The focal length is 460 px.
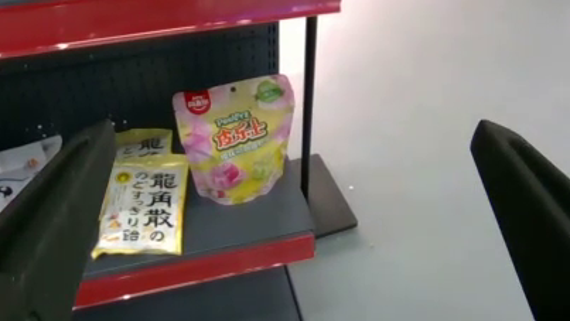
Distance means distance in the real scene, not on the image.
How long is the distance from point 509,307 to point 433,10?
4.591ft

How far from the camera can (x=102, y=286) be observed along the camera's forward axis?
66.2 centimetres

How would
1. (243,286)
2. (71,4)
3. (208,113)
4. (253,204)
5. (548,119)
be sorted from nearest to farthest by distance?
(71,4) < (208,113) < (253,204) < (243,286) < (548,119)

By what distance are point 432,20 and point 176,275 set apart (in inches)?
70.85

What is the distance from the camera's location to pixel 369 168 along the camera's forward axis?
59.09 inches

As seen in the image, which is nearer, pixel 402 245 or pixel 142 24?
pixel 142 24

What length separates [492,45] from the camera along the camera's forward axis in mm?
1994

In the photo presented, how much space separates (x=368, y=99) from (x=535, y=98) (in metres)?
0.628

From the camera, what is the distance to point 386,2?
2.164 m

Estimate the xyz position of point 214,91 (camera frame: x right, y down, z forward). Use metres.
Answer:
(-0.098, -0.096, 0.644)

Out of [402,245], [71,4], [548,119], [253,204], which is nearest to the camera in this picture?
[71,4]

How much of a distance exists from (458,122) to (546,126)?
1.013 ft

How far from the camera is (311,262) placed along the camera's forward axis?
126.0 cm

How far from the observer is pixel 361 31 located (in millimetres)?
2006

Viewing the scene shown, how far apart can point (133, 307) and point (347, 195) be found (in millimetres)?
687

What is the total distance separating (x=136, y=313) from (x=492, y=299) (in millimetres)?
883

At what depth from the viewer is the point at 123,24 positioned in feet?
1.248

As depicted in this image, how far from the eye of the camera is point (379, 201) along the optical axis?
141.4 cm

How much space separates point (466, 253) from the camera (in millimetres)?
1310

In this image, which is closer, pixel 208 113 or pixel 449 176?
pixel 208 113

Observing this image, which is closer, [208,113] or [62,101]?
[208,113]

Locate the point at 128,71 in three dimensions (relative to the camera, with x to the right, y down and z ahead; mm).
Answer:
(-273, -154, 795)

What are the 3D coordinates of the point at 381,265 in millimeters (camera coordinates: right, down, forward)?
(256, 281, 1267)
